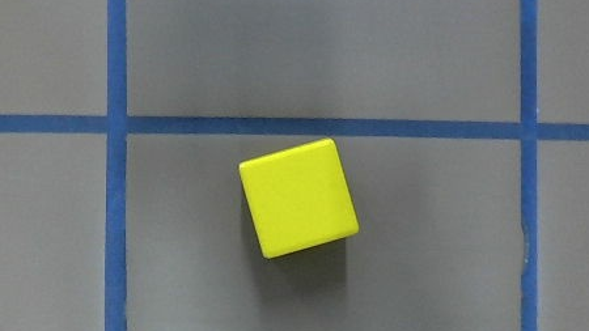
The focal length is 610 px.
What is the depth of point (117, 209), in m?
0.33
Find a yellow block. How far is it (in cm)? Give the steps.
Pixel: (295, 187)
Edge pixels: (285, 151), (312, 246)
Span in pixels = sqrt((312 - 285)^2 + (246 - 151)^2) = 99 px
Physical span: about 4.9 cm
Distance = focal length * physical span / span in pixels = 610 * 4.9 / 99 = 30.2 cm
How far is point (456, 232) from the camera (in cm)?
34.4
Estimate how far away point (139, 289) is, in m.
0.33
